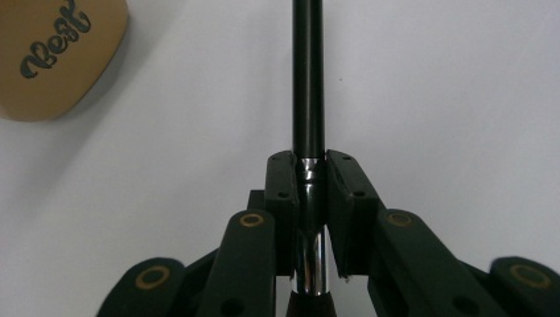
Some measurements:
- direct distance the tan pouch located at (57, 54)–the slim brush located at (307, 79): 9.7 cm
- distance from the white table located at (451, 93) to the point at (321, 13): 8.0 cm
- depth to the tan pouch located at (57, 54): 10.9 cm
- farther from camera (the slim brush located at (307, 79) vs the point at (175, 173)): The point at (175, 173)
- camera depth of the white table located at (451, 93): 13.3 cm
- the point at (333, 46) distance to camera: 13.8 cm
